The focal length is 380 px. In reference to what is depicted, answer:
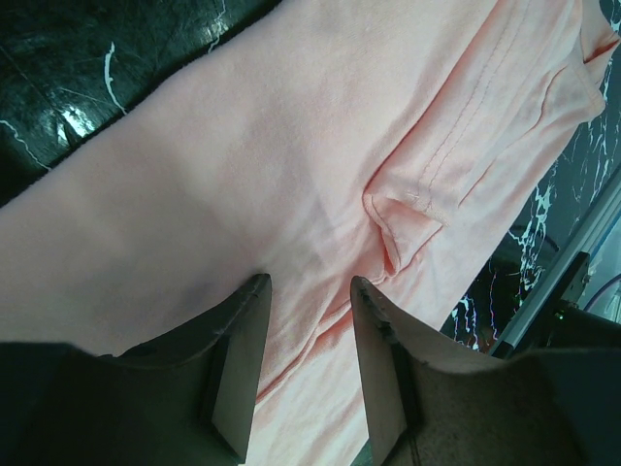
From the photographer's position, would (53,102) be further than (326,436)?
No

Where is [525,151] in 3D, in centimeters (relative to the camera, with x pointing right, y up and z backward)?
(15.1, 6.0, -26.6)

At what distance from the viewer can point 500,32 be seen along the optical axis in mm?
163

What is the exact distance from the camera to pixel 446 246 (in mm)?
236

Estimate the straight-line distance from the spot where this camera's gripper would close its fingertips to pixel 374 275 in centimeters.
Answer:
4.9

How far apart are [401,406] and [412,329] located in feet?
0.09

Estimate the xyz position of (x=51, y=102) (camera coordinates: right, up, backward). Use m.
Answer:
(-0.065, 0.033, -0.093)

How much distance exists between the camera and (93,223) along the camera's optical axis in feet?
0.34

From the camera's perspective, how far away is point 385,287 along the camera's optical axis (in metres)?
0.20

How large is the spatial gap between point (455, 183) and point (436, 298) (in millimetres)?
98

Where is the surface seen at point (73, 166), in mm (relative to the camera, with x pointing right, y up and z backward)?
(-63, 18, -98)

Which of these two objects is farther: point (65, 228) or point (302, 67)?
point (302, 67)

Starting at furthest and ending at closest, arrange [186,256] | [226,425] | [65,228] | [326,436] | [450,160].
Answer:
[326,436], [450,160], [186,256], [65,228], [226,425]

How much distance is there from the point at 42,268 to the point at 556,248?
444 millimetres

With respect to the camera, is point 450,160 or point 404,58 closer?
point 404,58

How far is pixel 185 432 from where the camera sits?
60 millimetres

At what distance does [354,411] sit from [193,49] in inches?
7.83

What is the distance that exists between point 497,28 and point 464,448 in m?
0.17

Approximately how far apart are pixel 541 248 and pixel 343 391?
10.73 inches

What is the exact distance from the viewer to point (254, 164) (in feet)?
0.42

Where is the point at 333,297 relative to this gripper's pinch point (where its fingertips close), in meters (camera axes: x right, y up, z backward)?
(0.012, -0.009, -0.025)

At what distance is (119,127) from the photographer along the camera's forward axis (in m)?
0.10

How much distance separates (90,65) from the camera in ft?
0.31

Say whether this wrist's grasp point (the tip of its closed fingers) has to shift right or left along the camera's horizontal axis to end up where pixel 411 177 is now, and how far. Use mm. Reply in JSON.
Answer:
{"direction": "right", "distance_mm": 45}

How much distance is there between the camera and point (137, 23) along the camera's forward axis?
10.0 centimetres

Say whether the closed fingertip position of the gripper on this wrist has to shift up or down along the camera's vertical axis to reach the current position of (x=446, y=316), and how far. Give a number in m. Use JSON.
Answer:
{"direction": "down", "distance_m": 0.036}

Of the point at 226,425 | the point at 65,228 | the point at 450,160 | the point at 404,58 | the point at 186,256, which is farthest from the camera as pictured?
the point at 450,160
